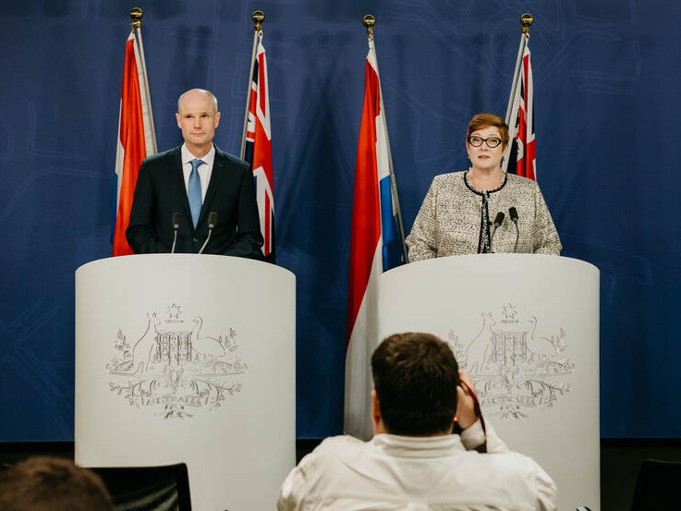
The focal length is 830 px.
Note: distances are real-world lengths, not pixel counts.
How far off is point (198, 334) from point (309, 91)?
2525 millimetres

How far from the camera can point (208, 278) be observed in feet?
10.2

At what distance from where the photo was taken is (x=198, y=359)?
304cm

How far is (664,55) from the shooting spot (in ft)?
16.9

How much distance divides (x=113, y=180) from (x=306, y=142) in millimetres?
1199

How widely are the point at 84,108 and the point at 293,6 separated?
1441 mm

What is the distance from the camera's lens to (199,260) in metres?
3.12

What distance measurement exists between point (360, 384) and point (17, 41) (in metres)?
2.99

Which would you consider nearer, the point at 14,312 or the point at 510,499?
the point at 510,499

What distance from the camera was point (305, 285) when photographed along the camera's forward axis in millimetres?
5081

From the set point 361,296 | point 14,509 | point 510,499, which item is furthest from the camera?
point 361,296

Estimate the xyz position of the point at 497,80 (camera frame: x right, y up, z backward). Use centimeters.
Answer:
(98, 109, -519)

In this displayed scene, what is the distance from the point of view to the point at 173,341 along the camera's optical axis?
3.03 metres

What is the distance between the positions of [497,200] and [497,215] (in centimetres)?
29

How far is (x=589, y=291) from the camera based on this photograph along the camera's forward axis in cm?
331

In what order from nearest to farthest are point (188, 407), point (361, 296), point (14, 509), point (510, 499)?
point (14, 509) → point (510, 499) → point (188, 407) → point (361, 296)

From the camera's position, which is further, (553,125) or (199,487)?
(553,125)

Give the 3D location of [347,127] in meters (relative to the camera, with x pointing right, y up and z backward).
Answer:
(0.05, 0.80, -5.21)

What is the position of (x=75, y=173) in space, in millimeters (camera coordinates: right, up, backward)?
(-1618, 502, -5076)

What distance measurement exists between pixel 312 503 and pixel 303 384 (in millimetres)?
3442

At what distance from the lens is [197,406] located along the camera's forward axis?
9.93 feet

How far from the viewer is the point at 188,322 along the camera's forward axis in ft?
10.0

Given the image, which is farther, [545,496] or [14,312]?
[14,312]
